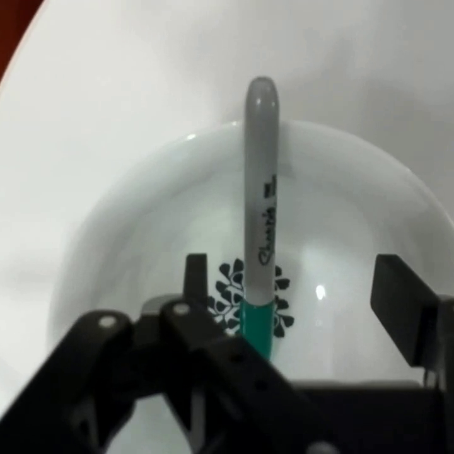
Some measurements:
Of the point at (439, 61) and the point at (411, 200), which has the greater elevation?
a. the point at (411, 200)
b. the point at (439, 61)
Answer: a
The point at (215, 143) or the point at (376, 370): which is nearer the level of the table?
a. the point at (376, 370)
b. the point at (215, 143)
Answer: a
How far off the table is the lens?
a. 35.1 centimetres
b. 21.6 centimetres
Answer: b
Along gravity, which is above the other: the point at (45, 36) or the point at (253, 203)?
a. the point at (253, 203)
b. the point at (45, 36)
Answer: a
